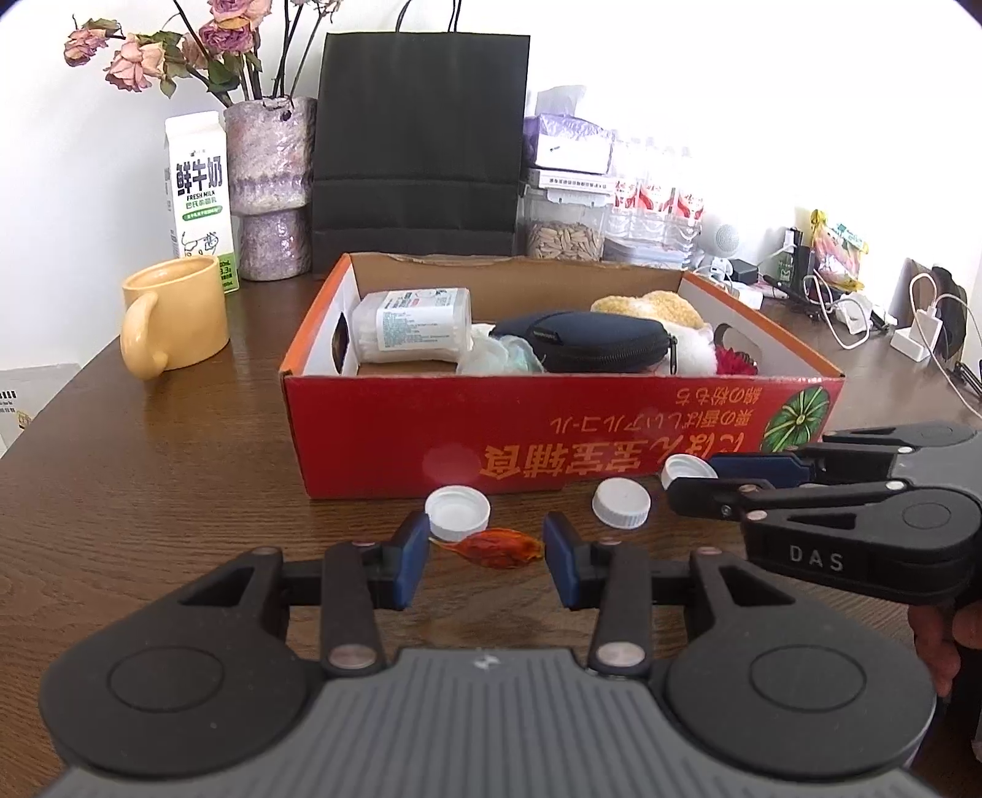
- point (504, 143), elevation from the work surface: 7 inches.
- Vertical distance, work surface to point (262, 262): 1 inch.
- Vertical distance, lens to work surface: 6 inches.
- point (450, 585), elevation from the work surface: 0 inches.
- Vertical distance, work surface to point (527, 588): 0 inches.
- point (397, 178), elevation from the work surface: 5 inches.
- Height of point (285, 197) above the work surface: 4 inches.
